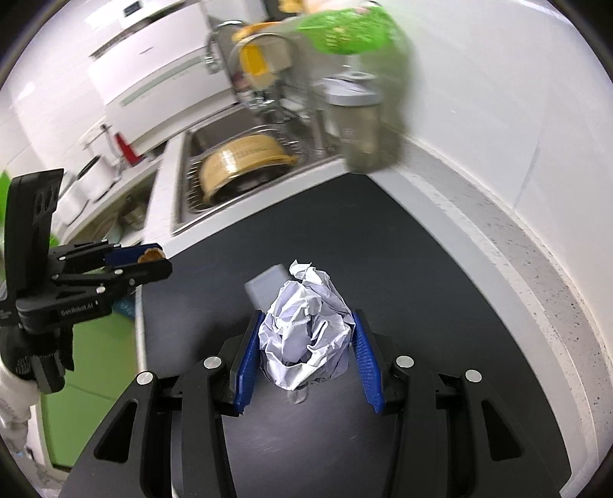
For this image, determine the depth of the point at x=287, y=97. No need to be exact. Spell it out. Thirty inches.
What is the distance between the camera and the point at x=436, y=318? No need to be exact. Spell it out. Nine inches.
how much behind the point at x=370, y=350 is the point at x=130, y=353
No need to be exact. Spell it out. Forty inches.
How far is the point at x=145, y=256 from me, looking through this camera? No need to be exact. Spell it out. Seven inches.
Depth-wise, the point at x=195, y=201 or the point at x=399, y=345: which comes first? The point at x=399, y=345.
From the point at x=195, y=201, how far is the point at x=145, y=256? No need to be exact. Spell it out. Thirteen inches.
